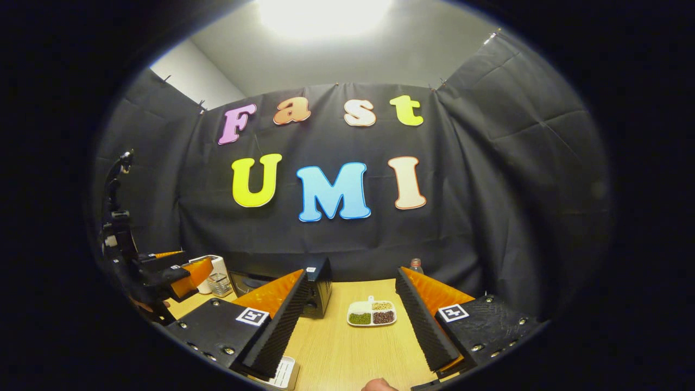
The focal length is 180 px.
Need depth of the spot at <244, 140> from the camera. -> 865 millimetres
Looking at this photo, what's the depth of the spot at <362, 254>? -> 745 millimetres
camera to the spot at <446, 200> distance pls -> 791 millimetres
